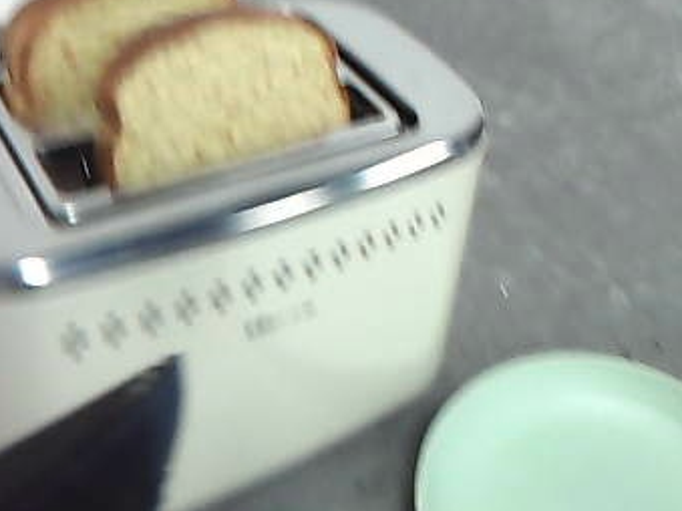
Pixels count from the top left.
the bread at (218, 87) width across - 5.8 cm
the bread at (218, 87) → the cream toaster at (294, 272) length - 7.8 cm
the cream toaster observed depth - 36.5 cm
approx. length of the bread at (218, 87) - 9.5 cm
